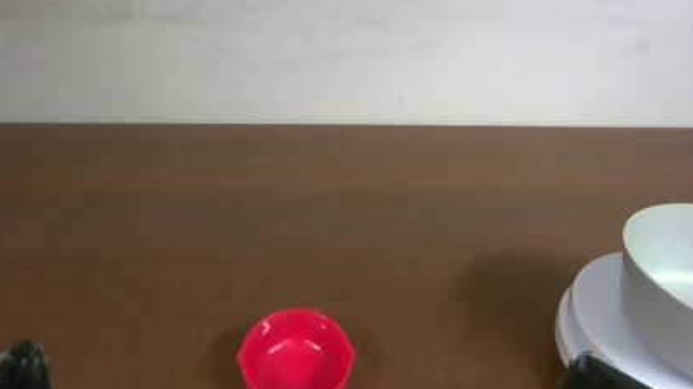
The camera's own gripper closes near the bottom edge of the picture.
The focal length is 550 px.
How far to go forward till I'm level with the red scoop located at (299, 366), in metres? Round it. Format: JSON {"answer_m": 0.16}
